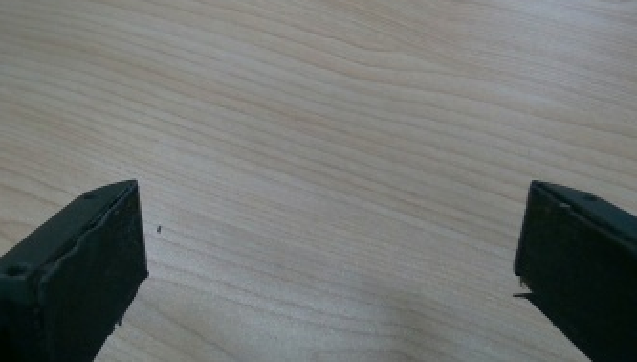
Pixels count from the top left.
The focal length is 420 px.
the spot at pixel [161, 188] depth estimate: 13.9 cm
the spot at pixel [173, 292] depth value: 12.2 cm
far object the spot at pixel [590, 244] vs the spot at pixel [421, 66]: The spot at pixel [421, 66]
depth of the spot at pixel [41, 238]: 6.4 cm
